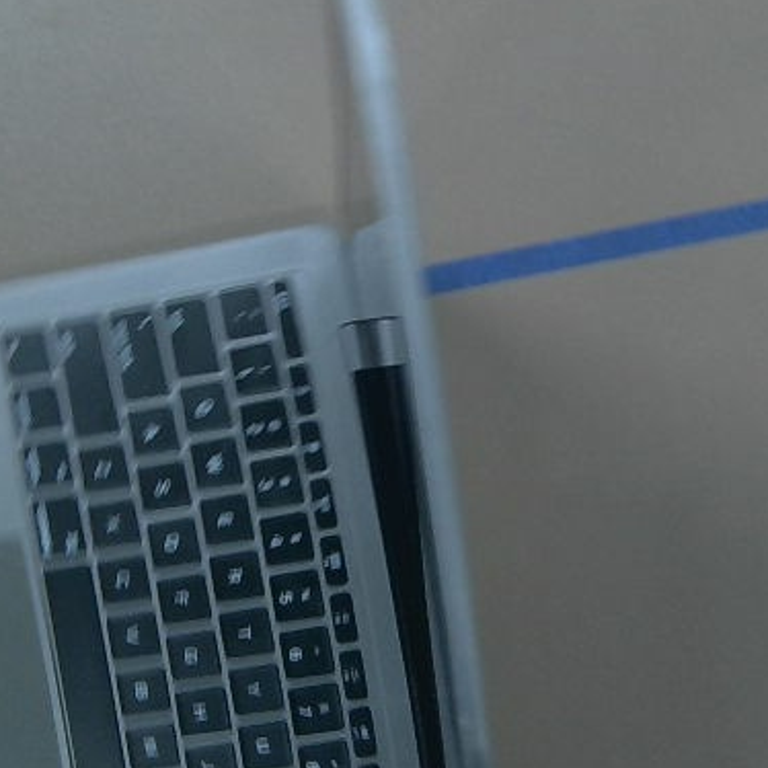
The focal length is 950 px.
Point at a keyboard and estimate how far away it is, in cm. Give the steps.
Pixel: (175, 454)
Opposite edges: (52, 624), (347, 572)
Apparent size = sqrt((347 - 52)^2 + (624 - 572)^2) = 300 px
True size ≈ 9.8 cm
Depth = focal length * true size / apparent size = 950 * 9.8 / 300 = 31.0 cm
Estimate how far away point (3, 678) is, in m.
0.31
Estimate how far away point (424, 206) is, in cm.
31.8
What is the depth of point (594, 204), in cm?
31.4
